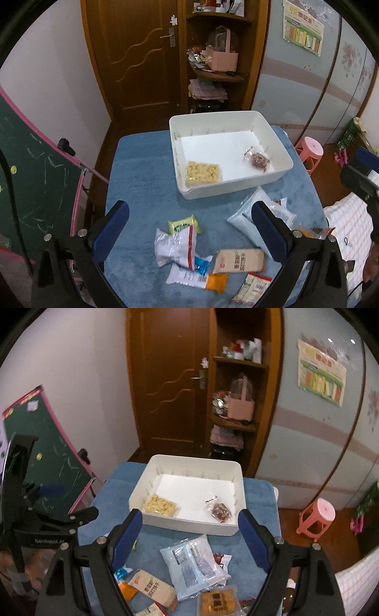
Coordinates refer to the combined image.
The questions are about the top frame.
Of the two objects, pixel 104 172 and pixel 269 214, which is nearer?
pixel 269 214

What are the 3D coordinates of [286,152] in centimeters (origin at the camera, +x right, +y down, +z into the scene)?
(27.2, -2.3, 33.9)

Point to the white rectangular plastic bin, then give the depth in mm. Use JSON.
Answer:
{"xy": [237, 187], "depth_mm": 337}

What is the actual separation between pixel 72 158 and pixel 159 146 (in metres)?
0.44

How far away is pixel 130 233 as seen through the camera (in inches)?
11.92

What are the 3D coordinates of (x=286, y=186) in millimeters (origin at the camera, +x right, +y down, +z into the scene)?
(302, 78, 369)

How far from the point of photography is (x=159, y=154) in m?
0.45

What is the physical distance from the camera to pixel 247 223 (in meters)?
0.29

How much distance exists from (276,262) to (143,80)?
61.90 inches

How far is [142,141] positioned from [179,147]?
13.6cm

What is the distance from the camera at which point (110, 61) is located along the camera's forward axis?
98.1 cm

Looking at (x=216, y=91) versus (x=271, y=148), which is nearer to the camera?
(x=271, y=148)

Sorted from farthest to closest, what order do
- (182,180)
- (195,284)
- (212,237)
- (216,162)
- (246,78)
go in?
(246,78), (216,162), (182,180), (212,237), (195,284)

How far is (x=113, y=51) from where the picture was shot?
908mm

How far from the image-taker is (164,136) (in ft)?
1.63

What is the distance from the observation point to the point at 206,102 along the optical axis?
43.21 inches

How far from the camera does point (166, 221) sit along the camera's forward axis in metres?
0.32

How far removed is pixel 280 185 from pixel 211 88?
38.71 inches
